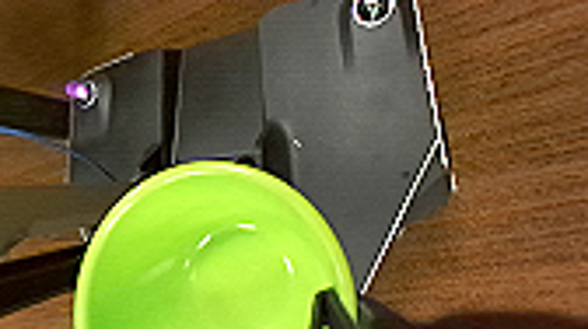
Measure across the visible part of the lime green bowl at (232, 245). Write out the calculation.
Physical size ≈ 10.6 cm
Edge pixels: (89, 245), (341, 245)
Size in the image = 341 - 89 = 252 px
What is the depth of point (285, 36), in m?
0.477
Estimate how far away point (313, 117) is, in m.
0.442
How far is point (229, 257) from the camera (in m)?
0.165
